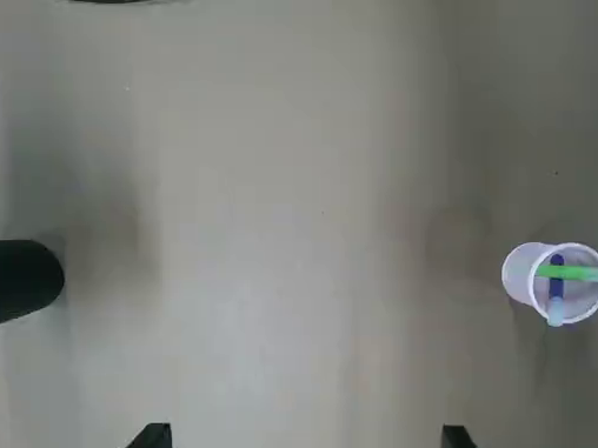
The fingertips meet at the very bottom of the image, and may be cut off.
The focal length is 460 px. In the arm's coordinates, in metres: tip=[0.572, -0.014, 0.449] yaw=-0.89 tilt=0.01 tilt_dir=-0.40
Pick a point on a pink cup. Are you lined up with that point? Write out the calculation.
Pink cup: pixel (524, 275)
Spot straight below the gripper: (330, 281)
Error right in the image ≈ 0.227 m
Error up in the image ≈ 0.012 m
Image right, in the arm's axes = (cos(yaw), sin(yaw)) = (cos(-0.89), sin(-0.89)) = (0.629, -0.777)
Image up, in the arm's axes = (-sin(yaw), cos(yaw)) = (0.777, 0.629)
Move = error right × image right + error up × image up = 0.227 × (0.629, -0.777) + 0.012 × (0.777, 0.629) = (0.152, -0.169) m
New position = tip + move = (0.572, -0.014) + (0.152, -0.169) = (0.724, -0.183) m
Length of the move = √(0.152² + (-0.169)²) = 0.227 m
Lined up (within 0.02 m)? 0.227 ≥ 0.02, so no
